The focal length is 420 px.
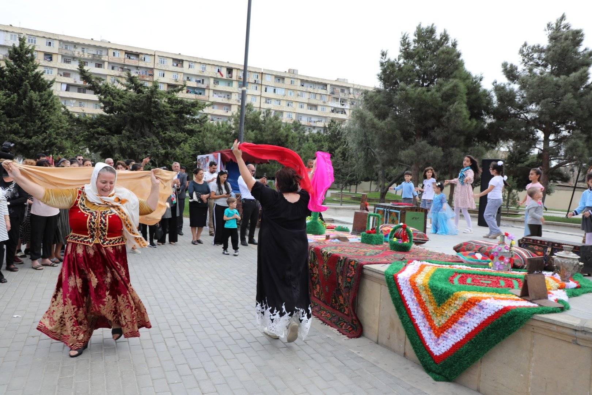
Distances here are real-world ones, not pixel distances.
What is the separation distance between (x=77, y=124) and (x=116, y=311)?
68.3 ft

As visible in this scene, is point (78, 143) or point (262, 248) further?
point (78, 143)

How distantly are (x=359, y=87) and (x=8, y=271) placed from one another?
7793 centimetres

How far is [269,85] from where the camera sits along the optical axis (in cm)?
7256

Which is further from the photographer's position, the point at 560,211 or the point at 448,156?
the point at 560,211

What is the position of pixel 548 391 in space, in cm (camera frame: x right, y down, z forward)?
(181, 139, 302)

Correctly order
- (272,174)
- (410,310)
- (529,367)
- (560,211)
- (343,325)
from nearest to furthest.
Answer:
(529,367) → (410,310) → (343,325) → (272,174) → (560,211)

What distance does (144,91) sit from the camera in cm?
2181

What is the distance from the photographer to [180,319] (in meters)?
5.16

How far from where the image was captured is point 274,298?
427 cm

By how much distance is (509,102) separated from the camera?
72.0ft

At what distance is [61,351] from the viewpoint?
13.3 feet

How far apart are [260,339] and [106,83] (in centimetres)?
2117

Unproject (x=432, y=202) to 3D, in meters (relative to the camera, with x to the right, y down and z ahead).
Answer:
(3.58, 0.14, 11.05)

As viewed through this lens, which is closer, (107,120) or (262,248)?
(262,248)

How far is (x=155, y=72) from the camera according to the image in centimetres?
6372

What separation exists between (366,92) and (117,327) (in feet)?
75.7

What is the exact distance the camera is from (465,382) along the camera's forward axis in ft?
11.8

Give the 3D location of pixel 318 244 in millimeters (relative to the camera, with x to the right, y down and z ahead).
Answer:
(320, 654, 5906)

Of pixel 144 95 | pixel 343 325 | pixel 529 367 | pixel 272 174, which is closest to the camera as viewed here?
pixel 529 367

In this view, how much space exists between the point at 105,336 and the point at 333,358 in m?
2.42

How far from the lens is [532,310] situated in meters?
3.16

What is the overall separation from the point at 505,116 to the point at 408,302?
2165 centimetres
